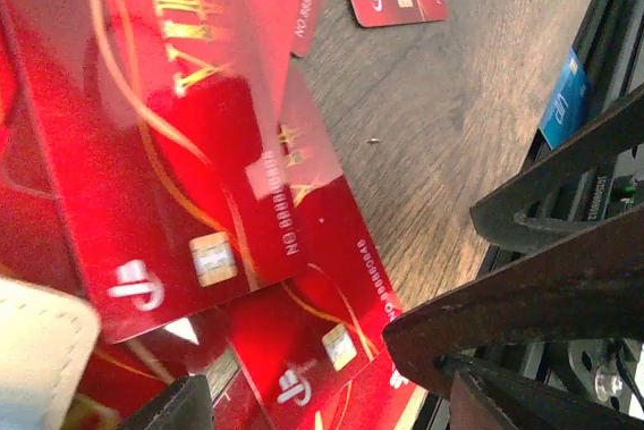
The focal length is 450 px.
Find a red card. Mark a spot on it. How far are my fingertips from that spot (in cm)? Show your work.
Where the fingertips would meet: at (331, 400), depth ≈ 9.5 cm
Red card: at (138, 53), depth ≈ 9.6 cm
Forward = object depth − fingertip depth = 9.6 − 9.5 = 0.1 cm
Right of the fingertips ≈ -4.2 cm
Down from the fingertips ≈ -7.5 cm
Distance = √(forward² + right² + down²) = √(0.1² + (-4.2)² + (-7.5)²) = 8.6 cm
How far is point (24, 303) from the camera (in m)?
0.076
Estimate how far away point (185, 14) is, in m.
0.104
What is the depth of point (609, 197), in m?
0.235
